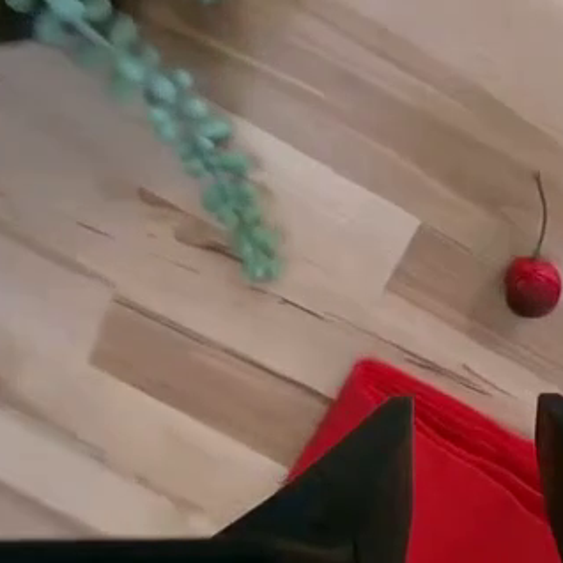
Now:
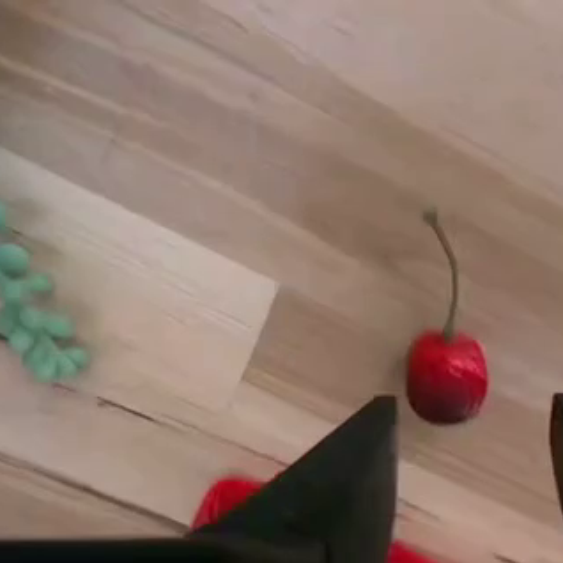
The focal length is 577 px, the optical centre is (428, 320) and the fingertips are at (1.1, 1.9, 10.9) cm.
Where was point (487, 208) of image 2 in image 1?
out of view
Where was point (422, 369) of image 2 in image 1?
[519, 277]
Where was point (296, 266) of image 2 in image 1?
[433, 209]
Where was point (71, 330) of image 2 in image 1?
[275, 245]
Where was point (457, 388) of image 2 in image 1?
[543, 290]
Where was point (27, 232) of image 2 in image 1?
[251, 177]
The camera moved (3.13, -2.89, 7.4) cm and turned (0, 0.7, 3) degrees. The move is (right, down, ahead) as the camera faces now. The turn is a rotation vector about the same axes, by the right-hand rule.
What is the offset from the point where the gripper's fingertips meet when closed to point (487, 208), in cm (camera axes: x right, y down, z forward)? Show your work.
Same point in image 1: out of view, so can't triangulate
Depth by eye ≈ 14.0 cm
Right of the camera = (x − centre x) × depth / focal length = (487 − 428) × 14.0 / 577 = 1.4 cm
Down from the camera = (y − centre y) × depth / focal length = (208 − 320) × 14.0 / 577 = -2.7 cm
From the fingertips = (right, down, depth) − fingertips = (1.4, -2.7, 14.0) − (1.1, 1.9, 10.9) = (0.3, -4.6, 3.1) cm
Is that point where the fingertips would close? no
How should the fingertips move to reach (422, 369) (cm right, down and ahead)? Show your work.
Same point in image 1: (519, 277)
Lens distortion: small
Corrected for the turn = (519, 277) rotated by (0, -0.7, -3) degrees = (509, 273)
Disparity in y = 273 − 369 = -96 px
Pixels from centre = 273 − 320 = -47 px
Depth = (focal length × move down − pixels from centre × move ahead) / disparity = (577 × (-2.89) − (-47) × 7.4) / (-96) = (-1667.53 − (-347.8)) / (-96) = -1319.73 / (-96) = 13.7 cm
Right of the camera = (x − centre x) × depth / focal length = (422 − 428) × 13.7 / 577 = -0.1 cm
Down from the camera = (y − centre y) × depth / focal length = (369 − 320) × 13.7 / 577 = 1.2 cm
From the fingertips = (right, down, depth) − fingertips = (-0.1, 1.2, 13.7) − (1.1, 1.9, 10.9) = (-1.2, -0.7, 2.8) cm
Is that point where the fingertips would close? no
